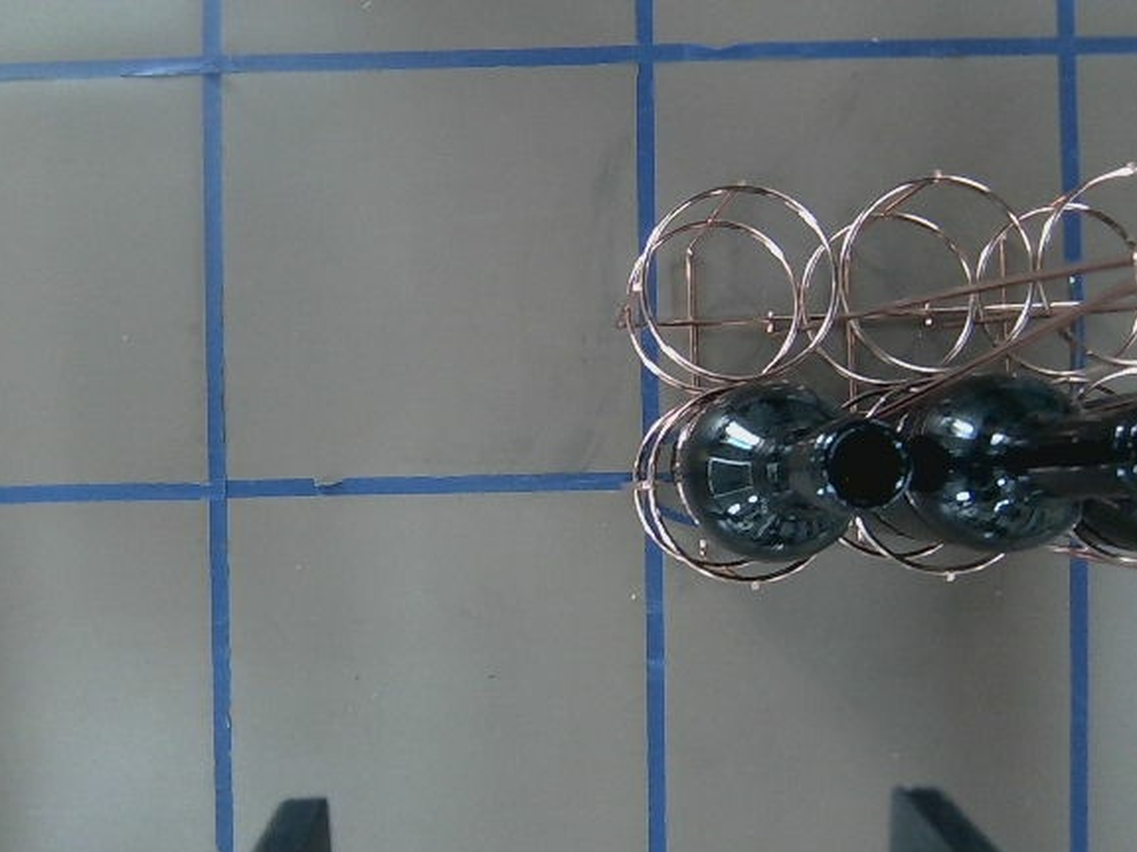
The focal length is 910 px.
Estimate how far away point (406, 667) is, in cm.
51.2
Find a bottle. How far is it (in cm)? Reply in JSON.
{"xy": [780, 469], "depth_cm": 31.2}
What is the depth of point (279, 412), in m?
0.510
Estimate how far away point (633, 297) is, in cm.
50.5
